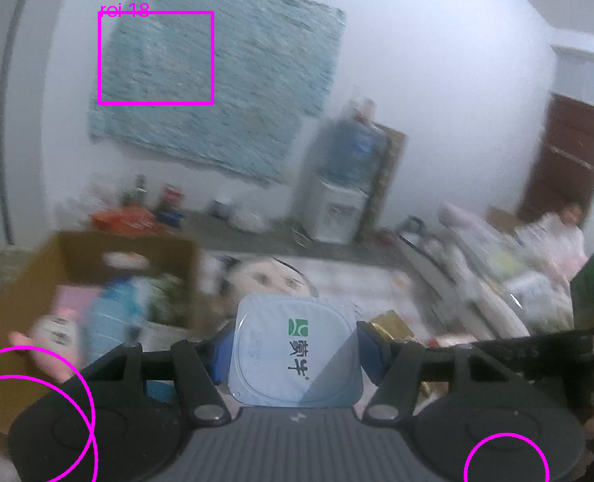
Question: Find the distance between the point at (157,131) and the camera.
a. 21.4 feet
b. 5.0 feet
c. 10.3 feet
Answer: b.

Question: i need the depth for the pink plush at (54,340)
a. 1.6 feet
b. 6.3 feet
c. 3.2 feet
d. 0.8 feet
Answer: d.

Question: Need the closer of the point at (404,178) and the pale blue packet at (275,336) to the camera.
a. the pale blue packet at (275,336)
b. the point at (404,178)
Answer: a.

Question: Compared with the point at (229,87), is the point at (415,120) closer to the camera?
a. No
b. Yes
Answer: a.

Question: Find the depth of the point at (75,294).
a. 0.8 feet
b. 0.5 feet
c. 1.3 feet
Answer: c.

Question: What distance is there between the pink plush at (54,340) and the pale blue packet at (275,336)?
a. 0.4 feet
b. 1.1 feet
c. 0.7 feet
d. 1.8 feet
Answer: b.

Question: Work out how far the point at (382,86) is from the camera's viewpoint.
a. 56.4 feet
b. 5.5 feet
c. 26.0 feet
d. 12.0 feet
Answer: b.

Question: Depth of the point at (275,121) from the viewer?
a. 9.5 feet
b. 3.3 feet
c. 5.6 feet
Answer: c.

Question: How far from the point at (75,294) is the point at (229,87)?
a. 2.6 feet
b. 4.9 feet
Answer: b.

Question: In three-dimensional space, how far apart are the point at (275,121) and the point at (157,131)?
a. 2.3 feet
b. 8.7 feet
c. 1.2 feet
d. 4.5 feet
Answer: a.

